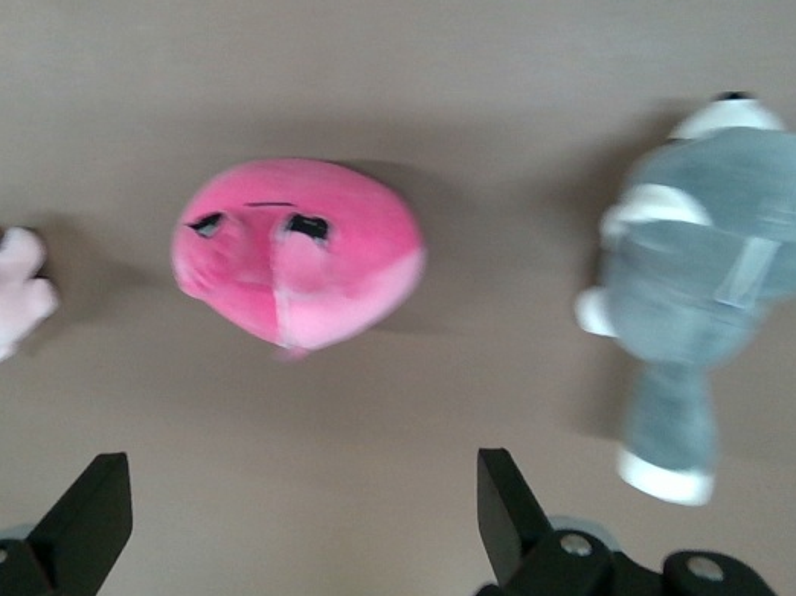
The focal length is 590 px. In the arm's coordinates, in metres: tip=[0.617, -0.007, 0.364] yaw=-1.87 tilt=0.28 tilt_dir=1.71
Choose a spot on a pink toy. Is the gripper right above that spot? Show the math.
Pink toy: at (301, 250)
Where the gripper would land: (434, 219)
Offset right in the picture ~ -0.059 m
Offset up in the picture ~ 0.014 m (measured in the arm's xy plane; from this camera angle, the point appears below the landing spot)
Picture right, in the arm's axes = (cos(yaw), sin(yaw)) = (cos(-1.87), sin(-1.87)) = (-0.295, -0.956)
Picture up, in the arm's axes = (-sin(yaw), cos(yaw)) = (0.956, -0.295)
Move = offset right * picture right + offset up * picture up = -0.059 * (-0.295, -0.956) + 0.014 * (0.956, -0.295) = (0.031, 0.052) m
Target = tip + move = (0.617, -0.007) + (0.031, 0.052) = (0.648, 0.045) m
Distance to move = sqrt(0.031**2 + 0.052**2) = 0.061 m
Lined up (within 0.02 m)? 0.061 >= 0.02, so no
